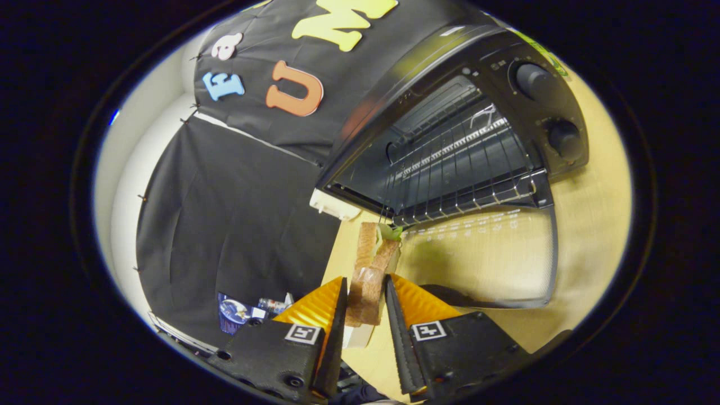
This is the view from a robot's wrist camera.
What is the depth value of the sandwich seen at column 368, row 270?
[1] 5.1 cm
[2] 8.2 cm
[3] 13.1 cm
3

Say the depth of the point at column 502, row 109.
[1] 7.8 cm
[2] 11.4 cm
1

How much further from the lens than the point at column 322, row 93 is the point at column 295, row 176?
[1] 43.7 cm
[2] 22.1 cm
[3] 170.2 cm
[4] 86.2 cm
1

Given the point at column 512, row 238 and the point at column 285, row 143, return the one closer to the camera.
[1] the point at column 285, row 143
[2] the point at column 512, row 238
2

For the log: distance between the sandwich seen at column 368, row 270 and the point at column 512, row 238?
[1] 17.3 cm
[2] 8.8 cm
1

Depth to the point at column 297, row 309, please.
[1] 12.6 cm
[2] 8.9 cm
2

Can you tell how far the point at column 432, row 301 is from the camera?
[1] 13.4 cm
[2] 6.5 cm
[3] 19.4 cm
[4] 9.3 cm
4

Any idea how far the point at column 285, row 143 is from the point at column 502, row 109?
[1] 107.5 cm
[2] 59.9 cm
1

